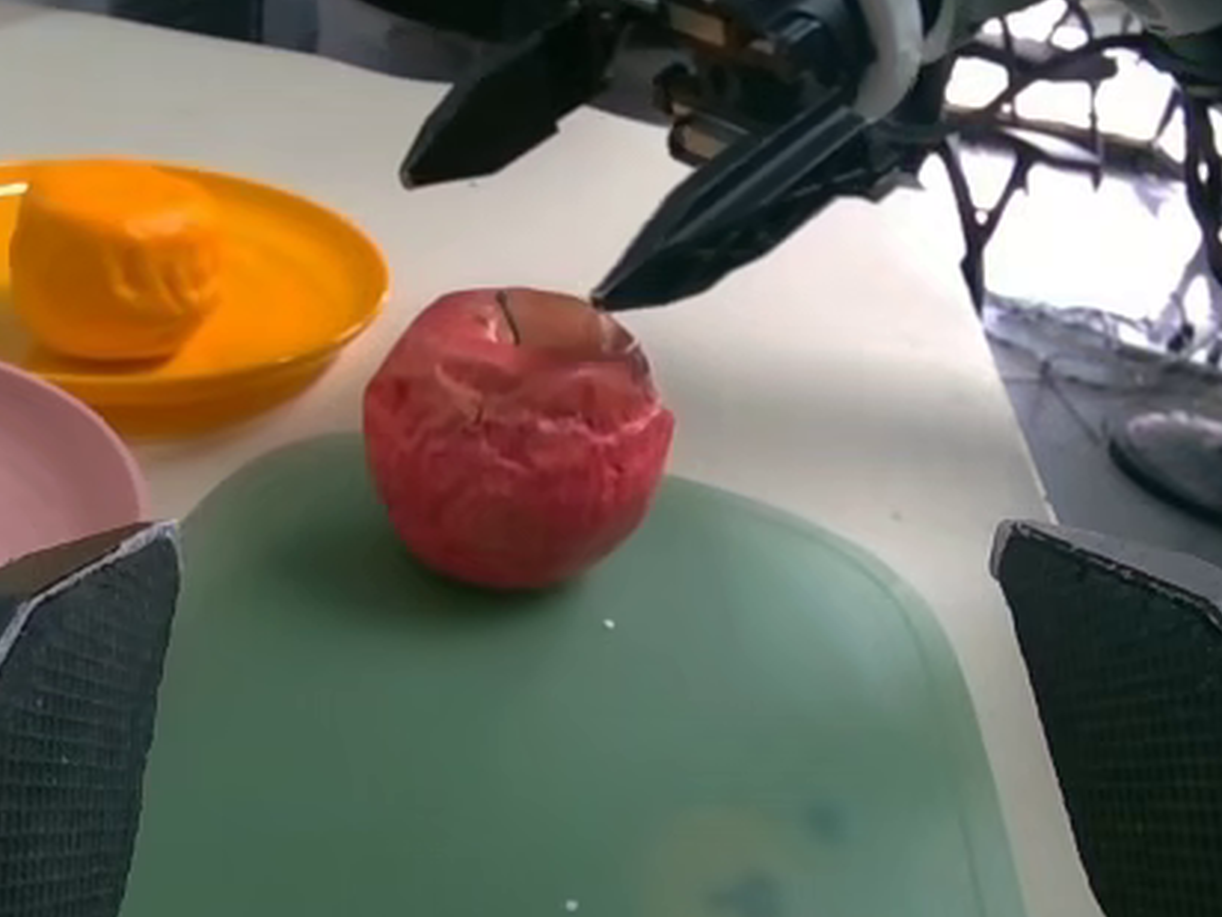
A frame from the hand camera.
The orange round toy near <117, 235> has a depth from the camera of 35 centimetres.
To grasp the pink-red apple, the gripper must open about 7 centimetres.
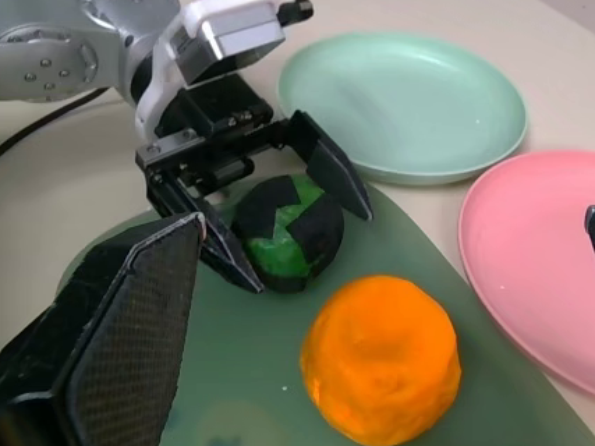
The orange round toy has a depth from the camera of 22 centimetres.
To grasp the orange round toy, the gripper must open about 7 centimetres.
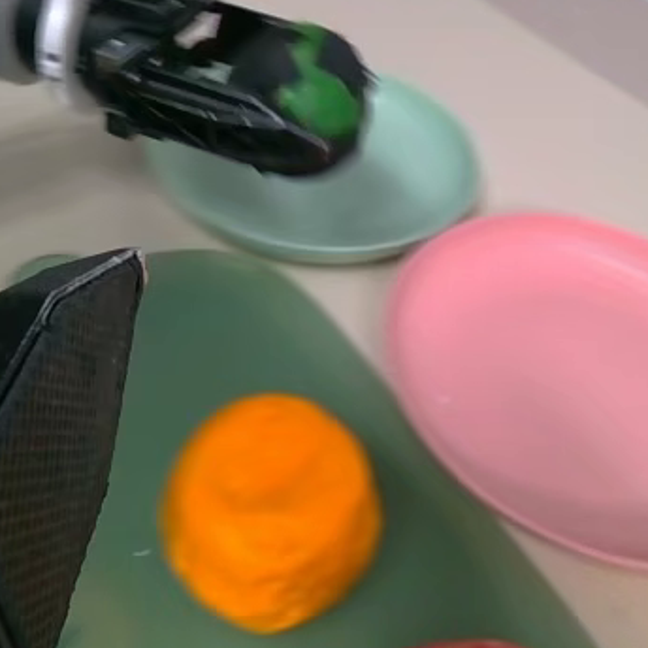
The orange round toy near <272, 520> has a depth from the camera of 22 centimetres.
